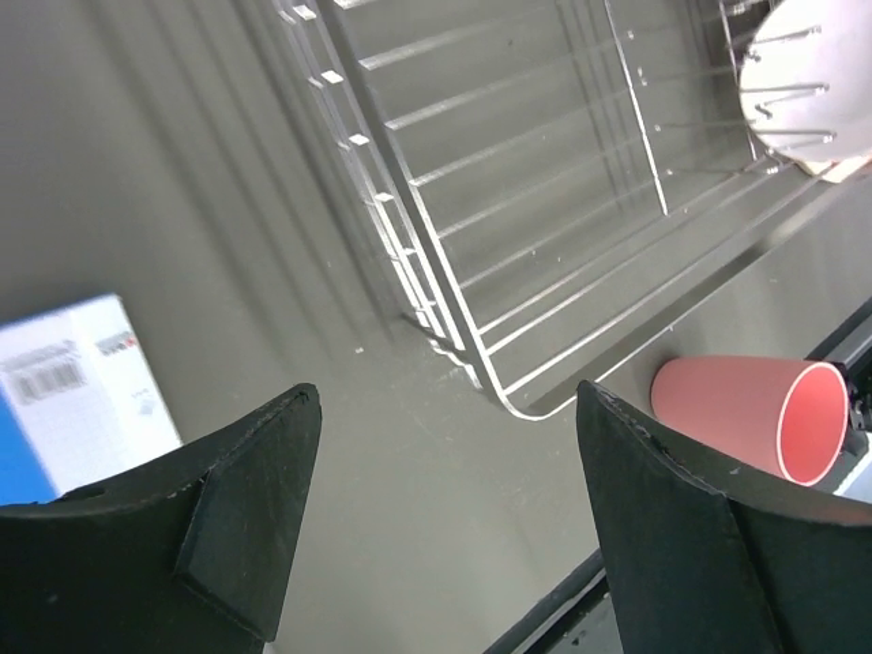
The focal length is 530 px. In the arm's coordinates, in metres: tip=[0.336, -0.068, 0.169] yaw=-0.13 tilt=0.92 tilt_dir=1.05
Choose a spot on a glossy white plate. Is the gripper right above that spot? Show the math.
Glossy white plate: pixel (807, 71)
Spot straight below the gripper: (323, 354)
Gap right in the image ≈ 0.323 m
Gap up in the image ≈ 0.186 m
Image right, in the arm's axes = (cos(yaw), sin(yaw)) = (cos(-0.13), sin(-0.13)) = (0.992, -0.130)
Image up, in the arm's axes = (-sin(yaw), cos(yaw)) = (0.130, 0.992)
Move = gap right * image right + gap up * image up = 0.323 * (0.992, -0.130) + 0.186 * (0.130, 0.992) = (0.345, 0.143) m
Target = tip + move = (0.336, -0.068) + (0.345, 0.143) = (0.681, 0.075) m
Length of the move = sqrt(0.345^2 + 0.143^2) = 0.373 m
Lined up (within 0.02 m)? 0.373 >= 0.02, so no
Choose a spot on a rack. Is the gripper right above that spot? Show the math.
Rack: pixel (562, 173)
Spot straight below the gripper: (323, 354)
Gap right in the image ≈ 0.155 m
Gap up in the image ≈ 0.110 m
Image right, in the arm's axes = (cos(yaw), sin(yaw)) = (cos(-0.13), sin(-0.13)) = (0.992, -0.130)
Image up, in the arm's axes = (-sin(yaw), cos(yaw)) = (0.130, 0.992)
Move = gap right * image right + gap up * image up = 0.155 * (0.992, -0.130) + 0.110 * (0.130, 0.992) = (0.168, 0.089) m
Target = tip + move = (0.336, -0.068) + (0.168, 0.089) = (0.504, 0.021) m
Length of the move = sqrt(0.168^2 + 0.089^2) = 0.190 m
Lined up (within 0.02 m)? 0.190 >= 0.02, so no
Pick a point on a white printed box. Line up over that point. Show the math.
White printed box: pixel (83, 409)
Spot straight below the gripper: (323, 354)
Gap right in the image ≈ -0.107 m
Gap up in the image ≈ -0.018 m
Image right, in the arm's axes = (cos(yaw), sin(yaw)) = (cos(-0.13), sin(-0.13)) = (0.992, -0.130)
Image up, in the arm's axes = (-sin(yaw), cos(yaw)) = (0.130, 0.992)
Move = gap right * image right + gap up * image up = -0.107 * (0.992, -0.130) + (-0.018) * (0.130, 0.992) = (-0.108, -0.004) m
Target = tip + move = (0.336, -0.068) + (-0.108, -0.004) = (0.228, -0.072) m
Length of the move = sqrt((-0.108)^2 + (-0.004)^2) = 0.108 m
Lined up already (within 0.02 m)? 0.108 >= 0.02, so no
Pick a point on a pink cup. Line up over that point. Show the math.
Pink cup: pixel (773, 414)
Spot straight below the gripper: (323, 354)
Gap right in the image ≈ 0.243 m
Gap up in the image ≈ -0.040 m
Image right, in the arm's axes = (cos(yaw), sin(yaw)) = (cos(-0.13), sin(-0.13)) = (0.992, -0.130)
Image up, in the arm's axes = (-sin(yaw), cos(yaw)) = (0.130, 0.992)
Move = gap right * image right + gap up * image up = 0.243 * (0.992, -0.130) + (-0.040) * (0.130, 0.992) = (0.236, -0.071) m
Target = tip + move = (0.336, -0.068) + (0.236, -0.071) = (0.572, -0.139) m
Length of the move = sqrt(0.236^2 + (-0.071)^2) = 0.246 m
Lined up already (within 0.02 m)? 0.246 >= 0.02, so no
